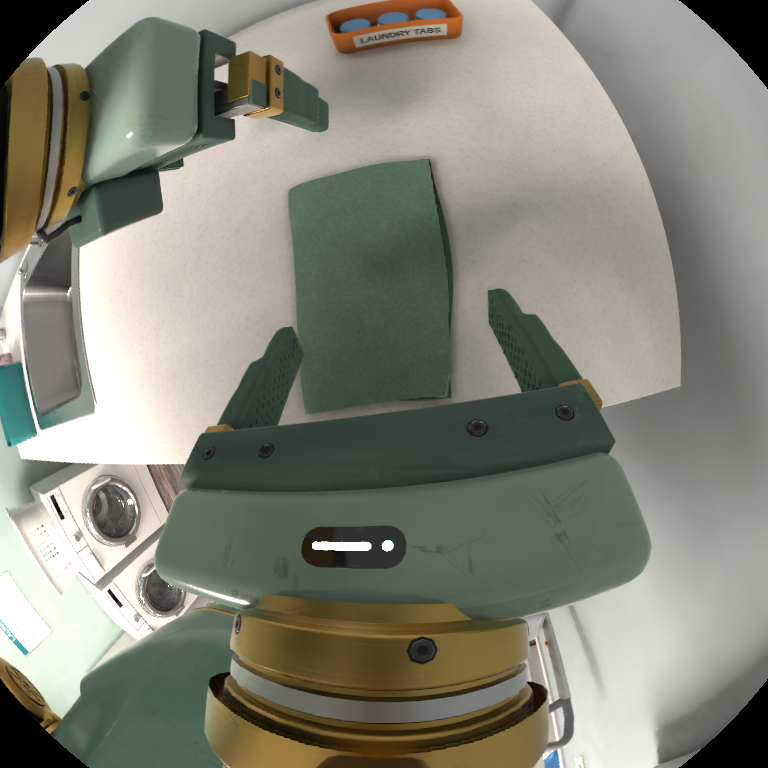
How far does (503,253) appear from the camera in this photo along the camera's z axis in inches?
7.99

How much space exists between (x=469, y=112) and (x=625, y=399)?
30.3 cm

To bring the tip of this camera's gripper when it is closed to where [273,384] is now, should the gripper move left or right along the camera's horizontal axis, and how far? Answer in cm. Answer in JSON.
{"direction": "left", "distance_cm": 5.3}

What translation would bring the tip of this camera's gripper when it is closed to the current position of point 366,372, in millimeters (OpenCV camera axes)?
(-17, 23, 78)

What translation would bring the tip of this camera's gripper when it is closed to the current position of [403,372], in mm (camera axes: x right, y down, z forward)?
(12, 23, 74)

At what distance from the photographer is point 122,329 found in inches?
10.63

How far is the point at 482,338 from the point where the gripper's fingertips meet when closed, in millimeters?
103

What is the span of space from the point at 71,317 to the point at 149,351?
725 mm

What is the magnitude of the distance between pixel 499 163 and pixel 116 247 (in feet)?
1.540

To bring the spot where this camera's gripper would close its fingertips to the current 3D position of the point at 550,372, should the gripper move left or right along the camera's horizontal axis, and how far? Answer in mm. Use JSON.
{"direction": "right", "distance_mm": 50}

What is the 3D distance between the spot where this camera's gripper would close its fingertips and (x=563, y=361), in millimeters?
90

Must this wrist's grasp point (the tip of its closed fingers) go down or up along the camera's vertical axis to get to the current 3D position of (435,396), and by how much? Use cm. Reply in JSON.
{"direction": "down", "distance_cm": 4.2}

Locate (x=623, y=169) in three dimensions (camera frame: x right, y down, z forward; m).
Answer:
(0.236, -0.211, 0.161)

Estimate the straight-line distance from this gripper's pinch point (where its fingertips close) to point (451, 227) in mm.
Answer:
118

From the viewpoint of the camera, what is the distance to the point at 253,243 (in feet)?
0.745

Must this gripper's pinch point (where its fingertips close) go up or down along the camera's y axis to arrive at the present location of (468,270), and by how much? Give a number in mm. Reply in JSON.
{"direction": "up", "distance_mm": 57}

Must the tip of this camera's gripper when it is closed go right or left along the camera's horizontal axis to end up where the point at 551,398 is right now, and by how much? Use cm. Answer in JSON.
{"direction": "right", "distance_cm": 3.6}

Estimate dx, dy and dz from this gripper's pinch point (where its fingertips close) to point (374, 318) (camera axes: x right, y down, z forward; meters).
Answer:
(-0.010, -0.018, 0.070)

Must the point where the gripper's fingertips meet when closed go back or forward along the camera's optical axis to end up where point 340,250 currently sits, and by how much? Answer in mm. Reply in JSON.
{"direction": "forward", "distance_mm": 62}

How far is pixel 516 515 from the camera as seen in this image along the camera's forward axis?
0.042 meters
